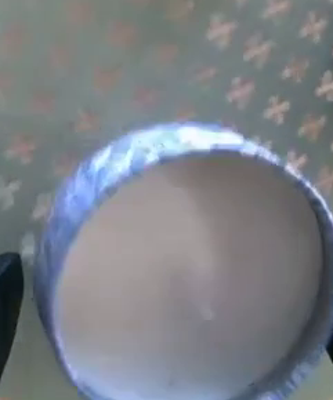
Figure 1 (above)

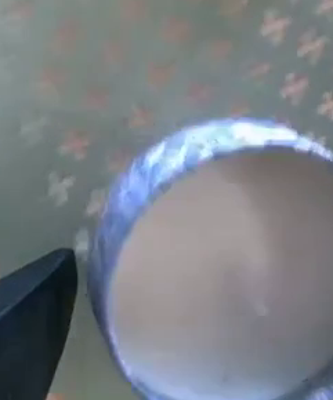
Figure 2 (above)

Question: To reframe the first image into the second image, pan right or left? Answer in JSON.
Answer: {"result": "left"}

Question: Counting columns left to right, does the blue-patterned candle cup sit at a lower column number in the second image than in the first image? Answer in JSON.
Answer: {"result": "no"}

